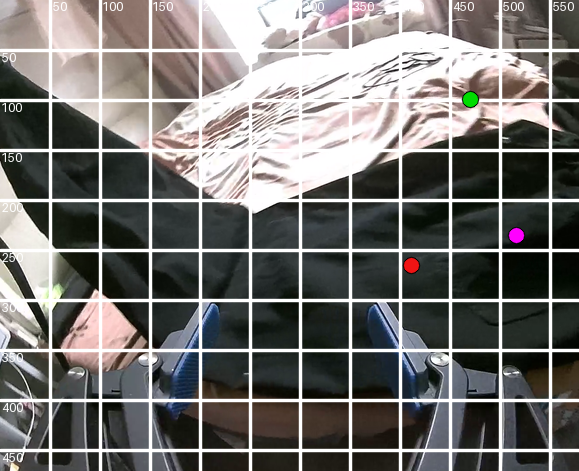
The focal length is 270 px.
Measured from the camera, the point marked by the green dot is 13.5 inches away.
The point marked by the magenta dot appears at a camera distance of 6.1 inches.
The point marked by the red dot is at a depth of 7.7 inches.
